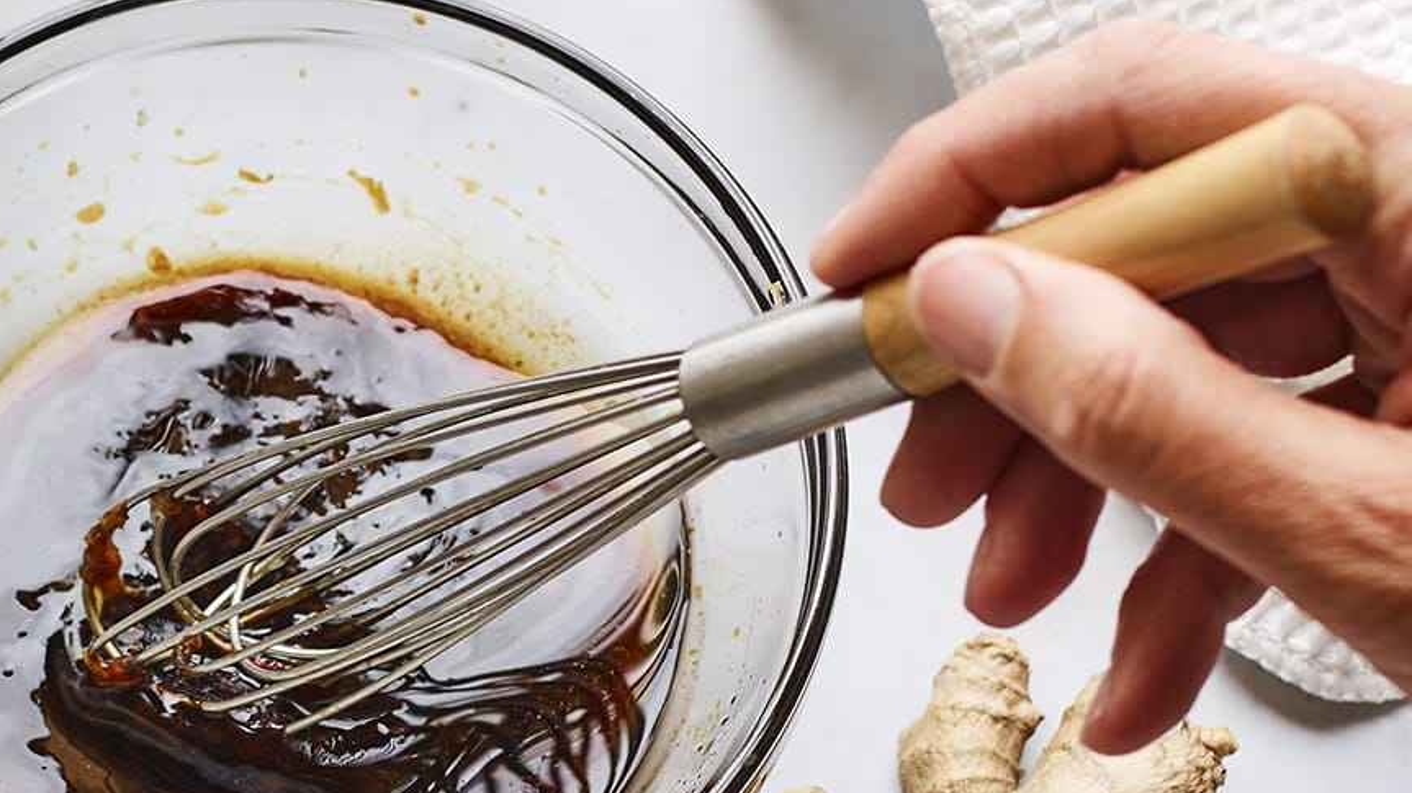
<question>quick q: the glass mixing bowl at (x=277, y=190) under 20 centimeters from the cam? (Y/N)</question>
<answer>N</answer>
